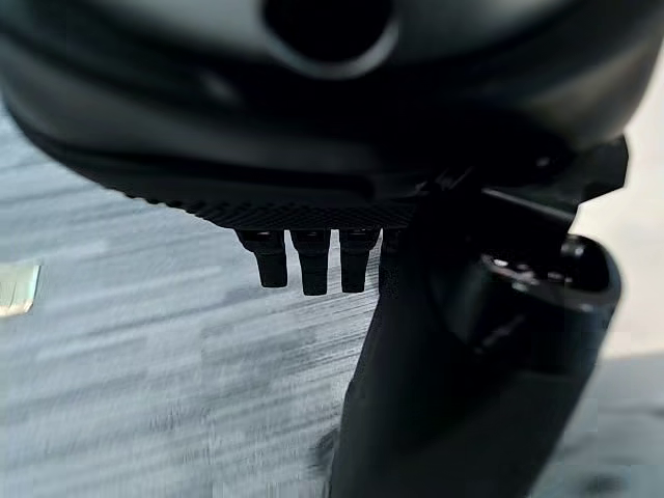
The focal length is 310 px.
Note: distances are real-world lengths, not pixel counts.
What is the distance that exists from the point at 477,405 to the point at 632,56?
0.218ft

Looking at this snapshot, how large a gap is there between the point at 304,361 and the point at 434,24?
2.074 ft

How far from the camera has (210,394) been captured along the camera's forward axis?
0.596 m

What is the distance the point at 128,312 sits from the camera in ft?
2.198

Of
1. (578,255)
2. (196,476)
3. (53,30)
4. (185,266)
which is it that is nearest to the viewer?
(53,30)

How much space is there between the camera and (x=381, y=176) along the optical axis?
61 mm

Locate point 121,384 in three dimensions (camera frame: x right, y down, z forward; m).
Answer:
(-0.433, 0.237, 0.606)

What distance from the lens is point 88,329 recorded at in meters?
0.653

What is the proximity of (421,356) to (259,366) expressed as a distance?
613 millimetres

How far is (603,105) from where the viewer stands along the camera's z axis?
0.056 metres

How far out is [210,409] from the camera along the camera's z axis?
58.6 cm

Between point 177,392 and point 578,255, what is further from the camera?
point 177,392

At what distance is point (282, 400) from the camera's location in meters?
0.591

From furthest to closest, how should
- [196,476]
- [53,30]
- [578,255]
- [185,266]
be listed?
[185,266]
[196,476]
[578,255]
[53,30]

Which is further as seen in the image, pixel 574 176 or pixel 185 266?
pixel 185 266

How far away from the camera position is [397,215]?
76mm

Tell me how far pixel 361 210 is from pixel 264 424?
608mm

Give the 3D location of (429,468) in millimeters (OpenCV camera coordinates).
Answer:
(19, 49, 75)

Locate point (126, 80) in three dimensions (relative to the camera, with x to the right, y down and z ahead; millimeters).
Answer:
(-34, -28, 48)

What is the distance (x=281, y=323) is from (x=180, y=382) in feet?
0.714

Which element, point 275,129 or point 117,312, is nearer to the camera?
point 275,129

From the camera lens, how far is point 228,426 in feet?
1.880

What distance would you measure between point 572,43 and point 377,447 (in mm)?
93
